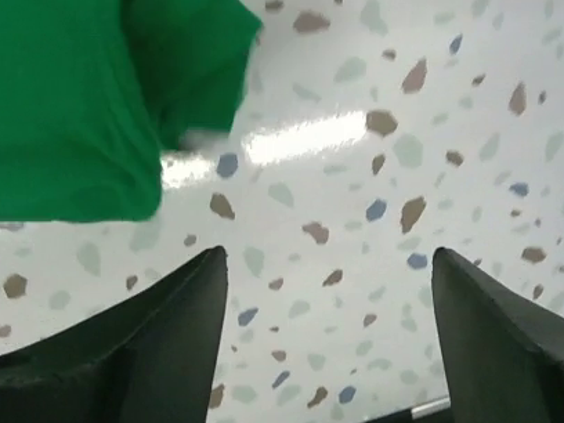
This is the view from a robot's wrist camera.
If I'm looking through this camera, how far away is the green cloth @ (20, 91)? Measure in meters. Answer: about 0.274 meters
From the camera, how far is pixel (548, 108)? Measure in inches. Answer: about 13.6 inches
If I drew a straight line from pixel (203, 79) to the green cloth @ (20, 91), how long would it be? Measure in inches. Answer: about 3.5 inches
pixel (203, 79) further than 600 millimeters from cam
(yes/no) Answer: no
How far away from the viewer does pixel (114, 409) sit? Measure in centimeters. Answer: about 7.7 centimeters
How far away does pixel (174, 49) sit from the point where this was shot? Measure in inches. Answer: about 11.1 inches
